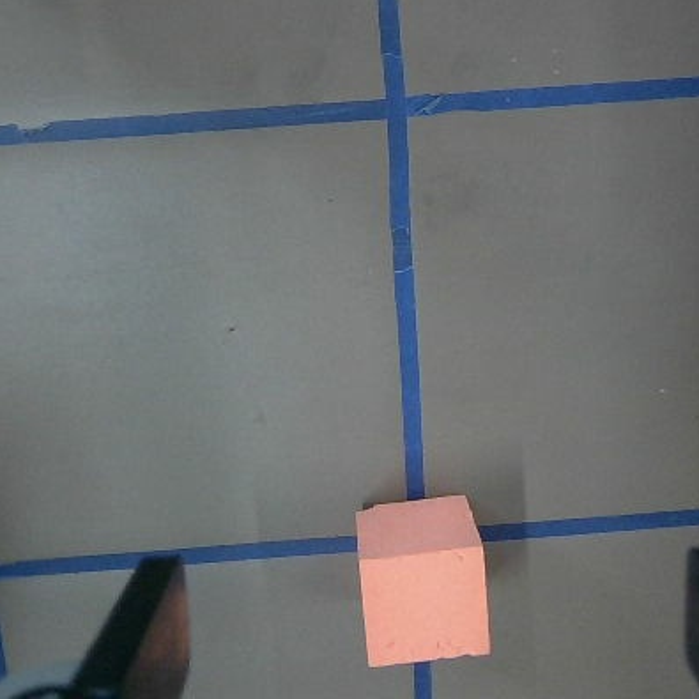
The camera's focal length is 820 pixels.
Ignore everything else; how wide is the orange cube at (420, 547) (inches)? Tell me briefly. The real-world width of the orange cube at (420, 547) is close to 2.4 in.
